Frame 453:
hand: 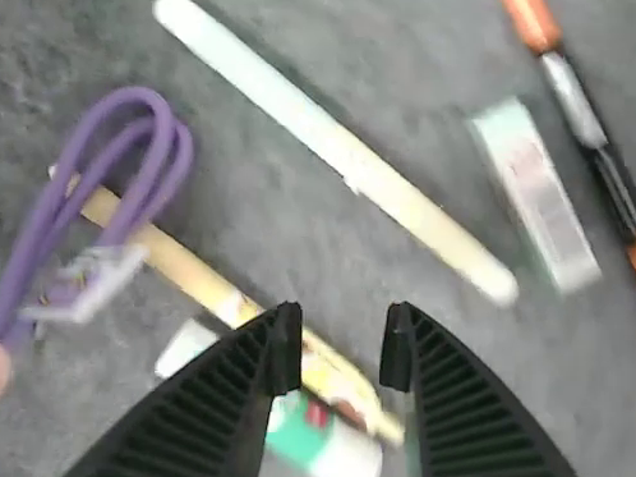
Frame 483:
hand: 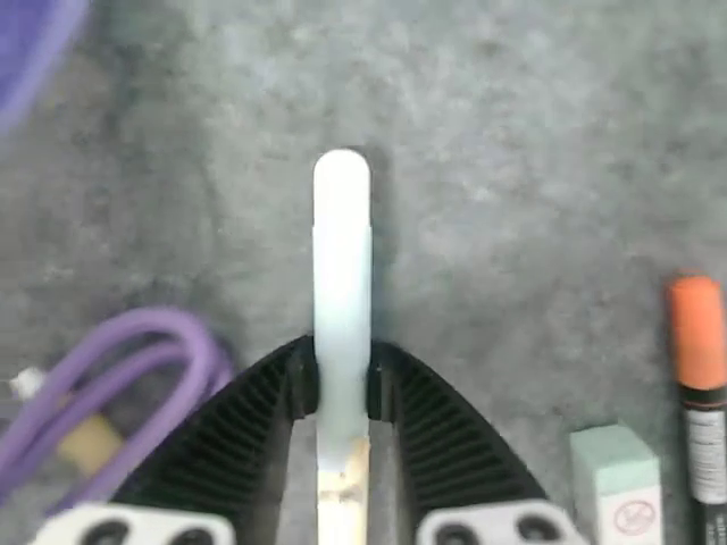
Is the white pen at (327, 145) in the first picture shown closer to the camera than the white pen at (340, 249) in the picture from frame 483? No
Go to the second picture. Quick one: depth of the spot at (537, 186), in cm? 11.4 centimeters
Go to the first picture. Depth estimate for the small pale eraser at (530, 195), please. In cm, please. 17.8 centimeters
